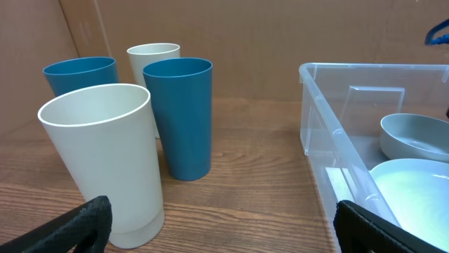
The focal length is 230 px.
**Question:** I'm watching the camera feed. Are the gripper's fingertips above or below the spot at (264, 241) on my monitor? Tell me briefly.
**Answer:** In the image, the gripper's fingertips are above the spot at (264, 241).

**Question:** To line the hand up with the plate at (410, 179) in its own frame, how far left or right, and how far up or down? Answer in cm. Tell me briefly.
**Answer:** Shift 25.4 centimeters to the right and 12.8 centimeters down.

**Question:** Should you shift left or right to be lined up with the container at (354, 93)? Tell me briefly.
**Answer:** Right, no doubt.

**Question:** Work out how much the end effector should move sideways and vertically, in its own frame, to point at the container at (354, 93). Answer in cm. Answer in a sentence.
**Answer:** Move the gripper 22.7 centimeters to the right and 5.0 centimeters down.

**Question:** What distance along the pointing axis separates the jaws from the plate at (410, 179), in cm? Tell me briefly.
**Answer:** 17.6 centimeters or so.

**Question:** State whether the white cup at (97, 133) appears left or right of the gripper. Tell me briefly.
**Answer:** Left, I think.

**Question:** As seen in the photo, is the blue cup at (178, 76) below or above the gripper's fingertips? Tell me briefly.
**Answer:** The blue cup at (178, 76) appears above the gripper's fingertips in the photo.

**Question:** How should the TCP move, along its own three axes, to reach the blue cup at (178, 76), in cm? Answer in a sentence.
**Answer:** It's 5.2 centimeters to the left, 1.0 centimeters up and 18.3 centimeters forward.

